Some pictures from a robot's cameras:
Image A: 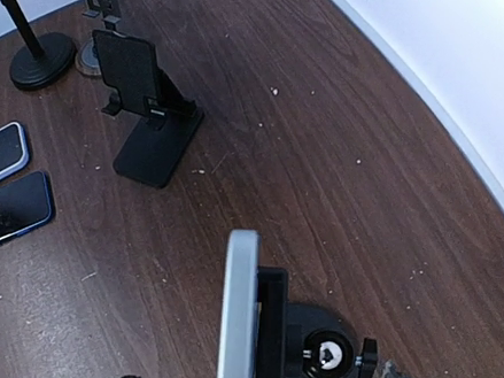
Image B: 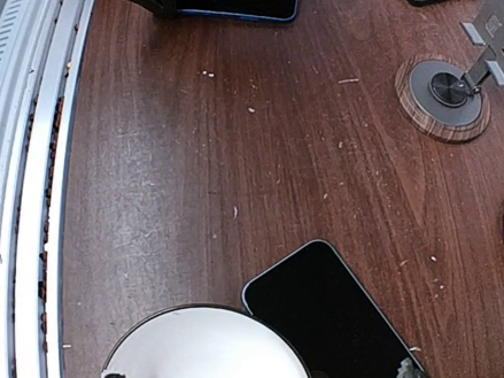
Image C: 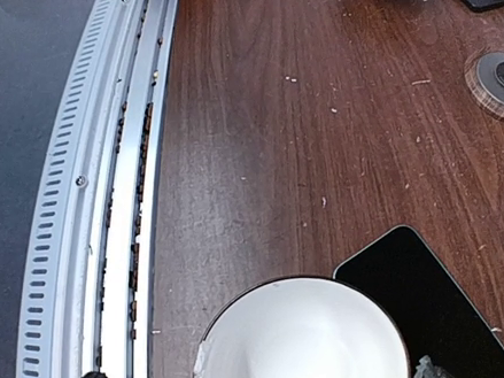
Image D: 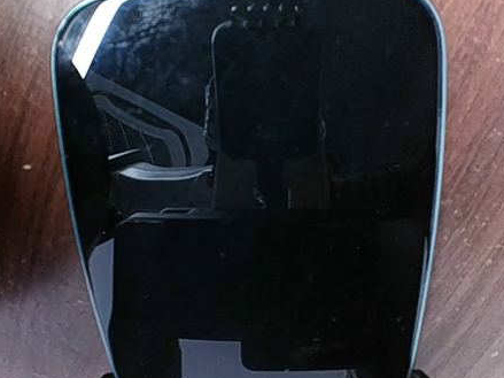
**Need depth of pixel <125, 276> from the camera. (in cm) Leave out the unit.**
8

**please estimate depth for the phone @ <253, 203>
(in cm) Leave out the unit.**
8

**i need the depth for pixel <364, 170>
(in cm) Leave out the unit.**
7

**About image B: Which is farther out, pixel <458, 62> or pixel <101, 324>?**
pixel <458, 62>

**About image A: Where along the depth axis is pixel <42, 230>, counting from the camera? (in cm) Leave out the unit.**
40

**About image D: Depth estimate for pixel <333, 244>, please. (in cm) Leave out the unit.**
8

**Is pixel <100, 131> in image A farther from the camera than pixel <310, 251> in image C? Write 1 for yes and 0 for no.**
1

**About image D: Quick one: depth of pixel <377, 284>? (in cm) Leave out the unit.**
8

